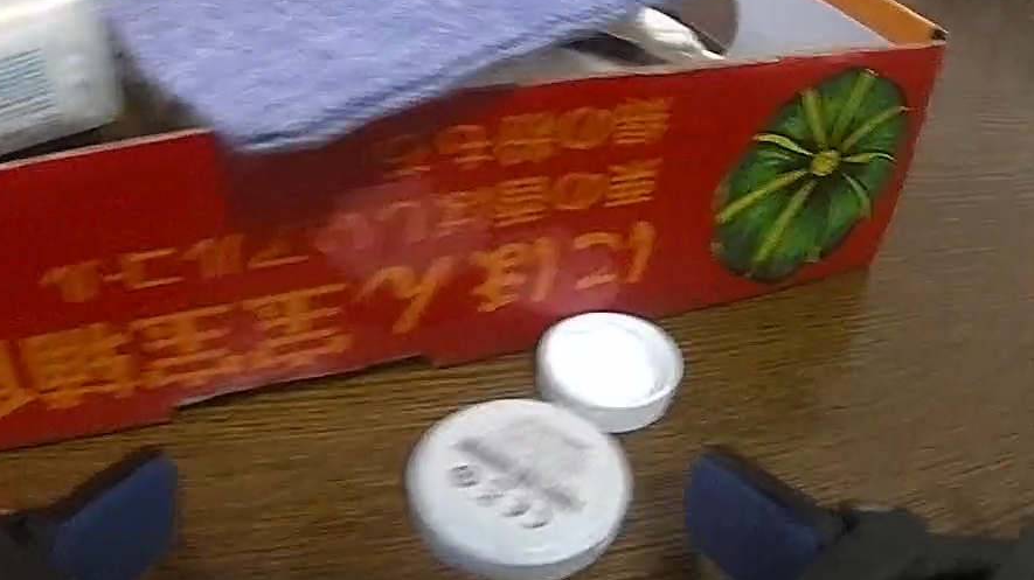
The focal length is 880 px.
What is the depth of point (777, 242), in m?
0.204
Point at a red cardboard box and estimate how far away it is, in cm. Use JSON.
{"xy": [85, 291], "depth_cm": 15.0}
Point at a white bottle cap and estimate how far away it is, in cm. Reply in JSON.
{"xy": [520, 491], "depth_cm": 15.5}
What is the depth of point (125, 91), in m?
0.188
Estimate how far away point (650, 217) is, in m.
0.185
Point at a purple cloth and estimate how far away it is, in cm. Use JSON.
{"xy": [299, 43], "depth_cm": 15.1}
